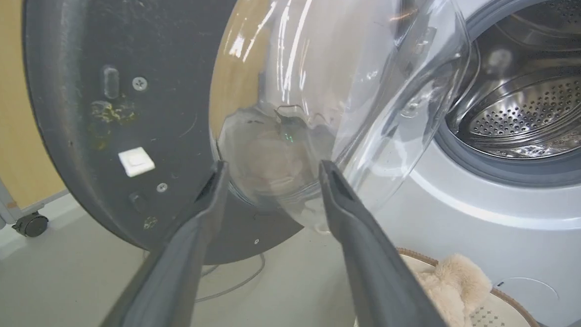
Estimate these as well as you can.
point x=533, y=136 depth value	24.7 inches
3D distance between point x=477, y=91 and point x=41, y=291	49.9 inches
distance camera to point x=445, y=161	19.6 inches
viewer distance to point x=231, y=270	23.8 inches
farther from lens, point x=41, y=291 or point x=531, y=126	point x=531, y=126
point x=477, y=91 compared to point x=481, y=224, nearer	point x=481, y=224
